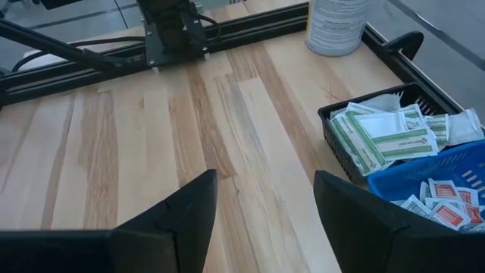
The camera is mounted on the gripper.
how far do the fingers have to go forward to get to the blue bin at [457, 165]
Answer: The fingertips would come level with the blue bin at [457, 165] after a forward move of 17.4 centimeters.
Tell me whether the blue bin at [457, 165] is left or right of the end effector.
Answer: Relative to the gripper, the blue bin at [457, 165] is on the right.
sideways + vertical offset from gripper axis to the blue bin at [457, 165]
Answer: Aligning the claw with the blue bin at [457, 165] in gripper coordinates takes 25.4 centimeters to the right and 8.2 centimeters down.
